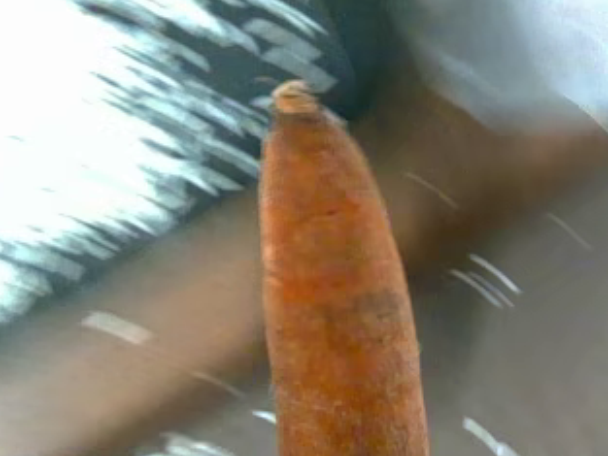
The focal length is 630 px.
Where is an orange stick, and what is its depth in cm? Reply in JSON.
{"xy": [342, 348], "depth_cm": 8.5}
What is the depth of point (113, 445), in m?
0.194
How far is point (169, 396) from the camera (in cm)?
19.9
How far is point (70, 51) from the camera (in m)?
0.169
